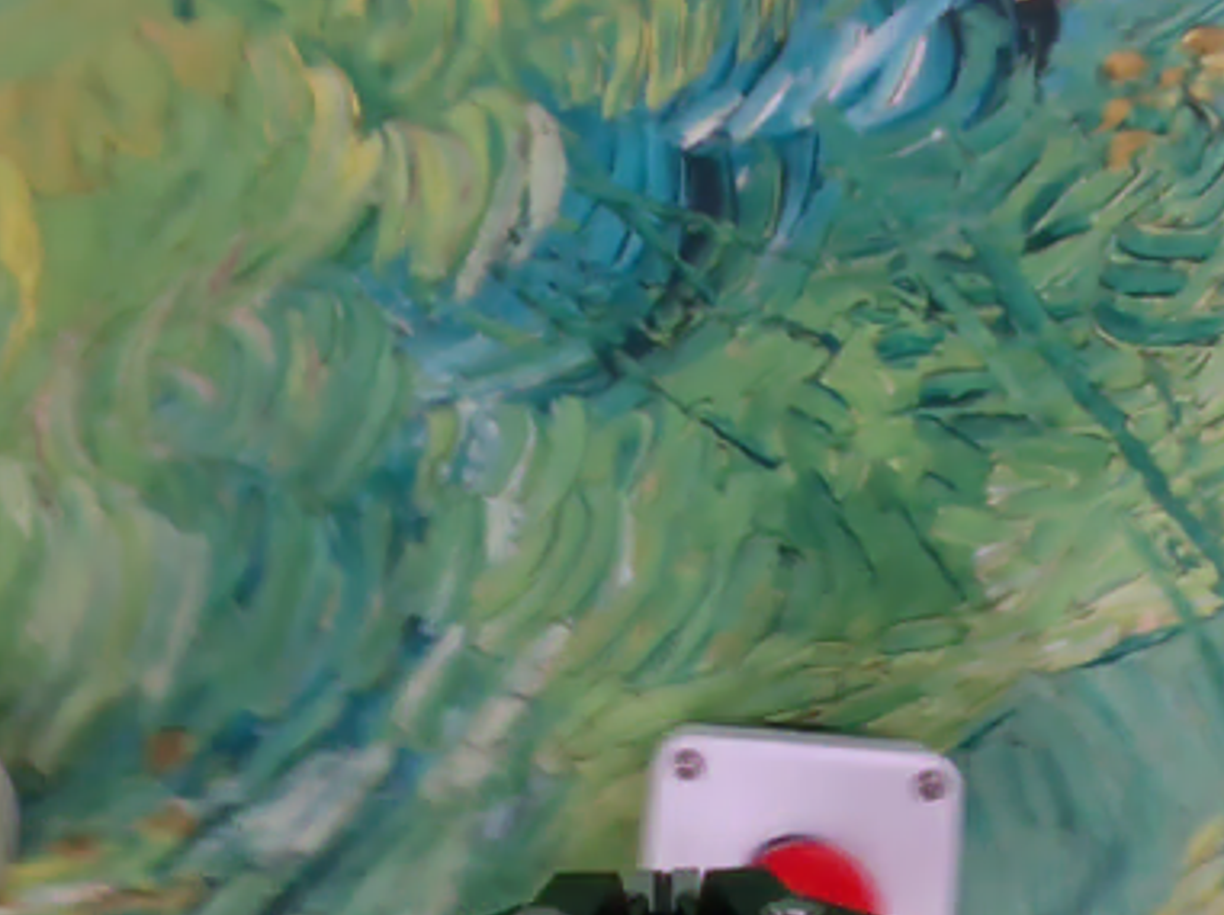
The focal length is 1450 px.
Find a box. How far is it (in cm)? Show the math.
Position in the image: (766, 794)
Edges: (651, 777), (958, 846)
Apparent span = sqrt((958 - 651)^2 + (846 - 777)^2) = 315 px
Real span: about 7.4 cm
Distance = focal length * real span / apparent span = 1450 * 7.4 / 315 = 34.1 cm
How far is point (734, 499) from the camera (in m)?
0.417
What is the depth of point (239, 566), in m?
0.419
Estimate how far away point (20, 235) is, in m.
0.426
